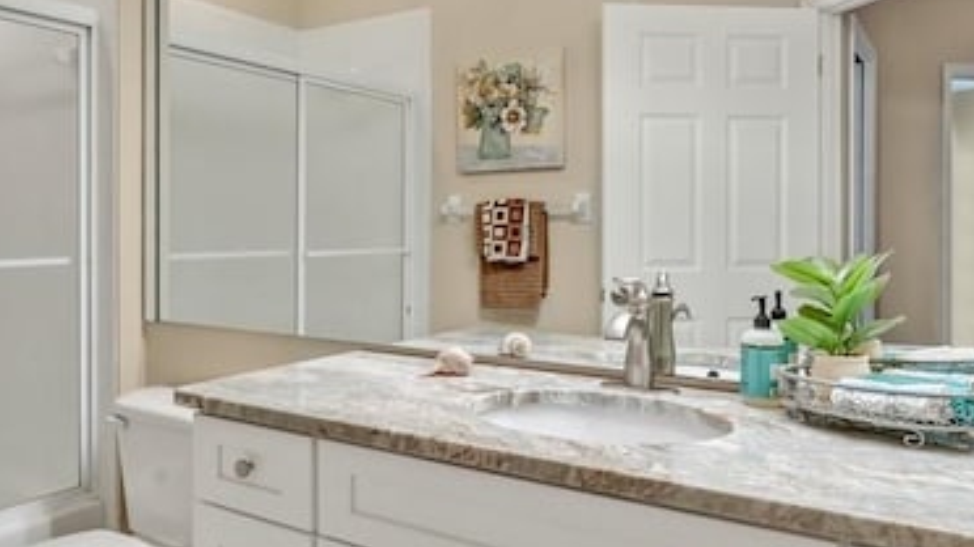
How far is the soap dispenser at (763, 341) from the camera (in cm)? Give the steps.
Opposite edges: (762, 294), (762, 399)
Actual span ~ 17.6 cm
Span in the image = 399 - 294 = 105 px
Focal length ~ 780 px
Distance = focal length * actual span / span in the image = 780 * 17.6 / 105 = 130.7 cm
